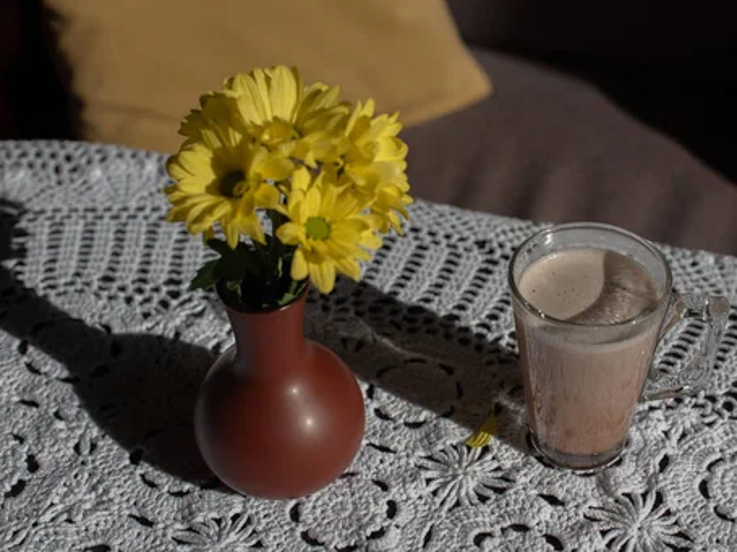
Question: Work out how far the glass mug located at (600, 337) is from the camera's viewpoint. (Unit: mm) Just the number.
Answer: 971

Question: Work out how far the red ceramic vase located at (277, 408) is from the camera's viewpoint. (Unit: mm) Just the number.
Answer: 955

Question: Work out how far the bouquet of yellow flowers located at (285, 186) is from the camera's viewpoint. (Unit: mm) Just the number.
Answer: 862

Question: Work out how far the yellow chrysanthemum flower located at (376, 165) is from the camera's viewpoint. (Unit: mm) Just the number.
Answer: 872

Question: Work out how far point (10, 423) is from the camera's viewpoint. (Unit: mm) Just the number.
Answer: 1041

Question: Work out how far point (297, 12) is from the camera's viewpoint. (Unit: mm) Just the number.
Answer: 1434

